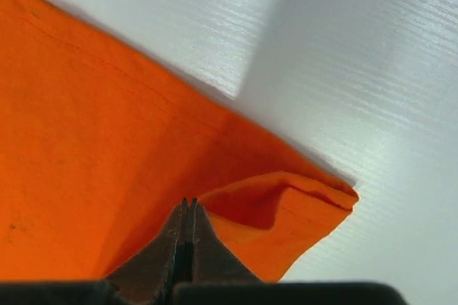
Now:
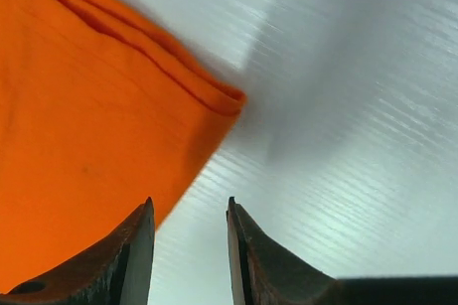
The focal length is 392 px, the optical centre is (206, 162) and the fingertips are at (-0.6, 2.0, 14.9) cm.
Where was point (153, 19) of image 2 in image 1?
[263, 124]
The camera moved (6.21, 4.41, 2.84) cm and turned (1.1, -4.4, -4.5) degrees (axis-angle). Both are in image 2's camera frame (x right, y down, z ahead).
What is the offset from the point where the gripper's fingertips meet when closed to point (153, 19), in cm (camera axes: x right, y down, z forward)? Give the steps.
In image 1: (263, 124)
Lens distortion: small
Corrected for the turn = (263, 124) rotated by (-1.1, 4.4, 4.5) degrees = (297, 137)
Shift in x = 297 - 153 = 144 px
Pixels from centre = 297 - 206 = 91 px
Depth = (focal length × move right - pixels from centre × move ahead) / shift = (392 × 6.21 - 91 × 2.84) / 144 = (2434.32 - 258.44) / 144 = 2175.88 / 144 = 15.1 cm
Right of the camera = (x - centre x) × depth / focal length = (153 - 206) × 15.1 / 392 = -2.0 cm
Down from the camera = (y - centre y) × depth / focal length = (19 - 162) × 15.1 / 392 = -5.5 cm
From the fingertips = (right, down, depth) - fingertips = (-2.0, -5.5, 15.1) - (-0.6, 2.0, 14.9) = (-1.4, -7.5, 0.2) cm
Between the fingers? no
